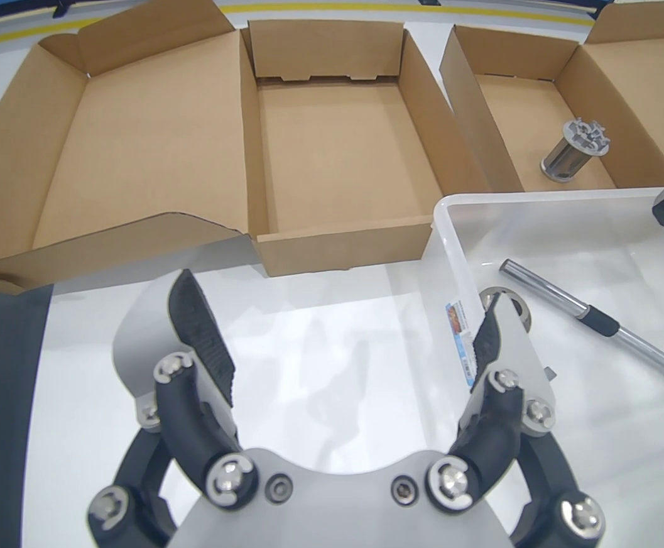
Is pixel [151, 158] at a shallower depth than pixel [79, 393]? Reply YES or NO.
NO

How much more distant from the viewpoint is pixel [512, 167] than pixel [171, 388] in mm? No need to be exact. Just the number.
221

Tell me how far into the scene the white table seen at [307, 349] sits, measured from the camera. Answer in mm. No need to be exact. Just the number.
258

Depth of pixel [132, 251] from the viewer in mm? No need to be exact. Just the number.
207

